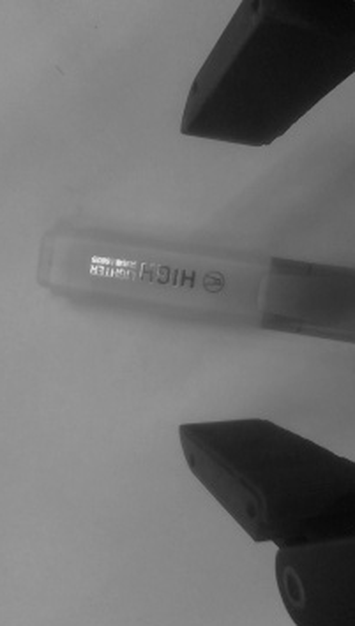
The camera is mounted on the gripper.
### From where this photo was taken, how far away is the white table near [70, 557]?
0.154 m

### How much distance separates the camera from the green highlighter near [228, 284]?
0.129 m

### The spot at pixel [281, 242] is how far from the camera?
0.136 m

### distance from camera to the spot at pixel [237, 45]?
0.067 m

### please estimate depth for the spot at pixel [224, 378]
0.141 m

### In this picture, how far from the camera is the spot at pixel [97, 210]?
0.147 m

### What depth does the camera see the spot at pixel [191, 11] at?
0.138 m

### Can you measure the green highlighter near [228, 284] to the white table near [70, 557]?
0.128 m

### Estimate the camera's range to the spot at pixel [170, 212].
0.142 m

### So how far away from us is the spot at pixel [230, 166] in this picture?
0.138 m

